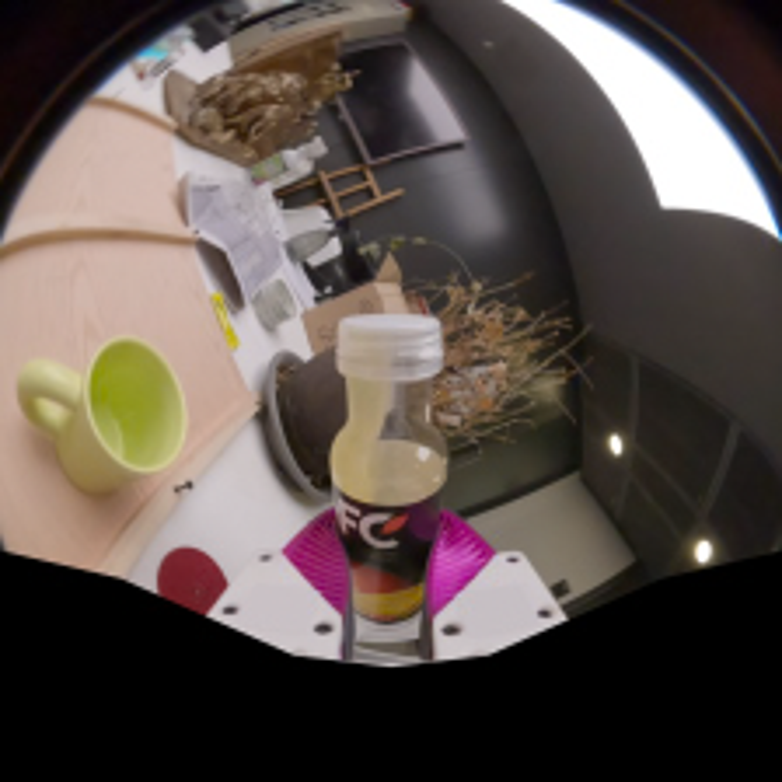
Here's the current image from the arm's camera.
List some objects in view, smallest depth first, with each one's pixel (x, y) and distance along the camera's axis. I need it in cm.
dark red disc: [193, 581]; 17.8 cm
dark plant pot: [312, 396]; 43.1 cm
dark plant pot: [281, 364]; 49.1 cm
white paper sheet: [235, 218]; 49.7 cm
cardboard box: [385, 294]; 77.1 cm
small wooden easel: [319, 179]; 195.8 cm

